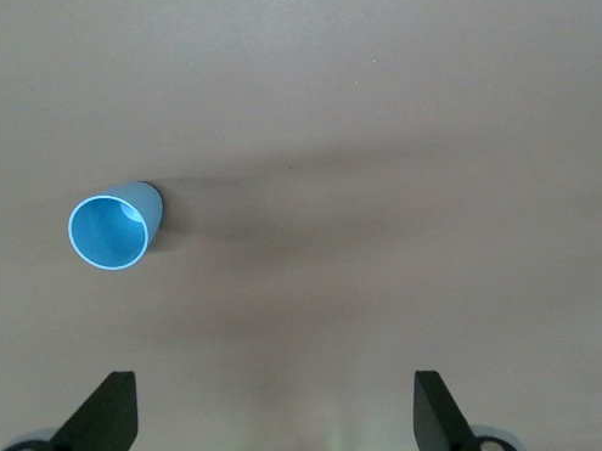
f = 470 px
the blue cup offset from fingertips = left by 211 millimetres, then up by 2 millimetres, then forward by 370 millimetres
